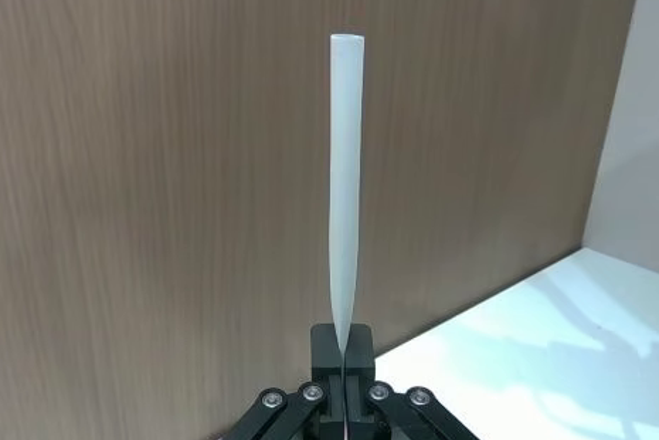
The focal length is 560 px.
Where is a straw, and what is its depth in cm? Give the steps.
Position in the image: (345, 182)
Edge pixels: (344, 354), (347, 34)
Apparent size = √((347 − 344)² + (354 − 34)²) = 320 px
Actual size ≈ 9.1 cm
Distance = focal length × actual size / apparent size = 560 × 9.1 / 320 = 15.9 cm
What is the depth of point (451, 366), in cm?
53.0
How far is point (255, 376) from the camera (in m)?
0.442
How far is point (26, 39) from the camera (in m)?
0.260
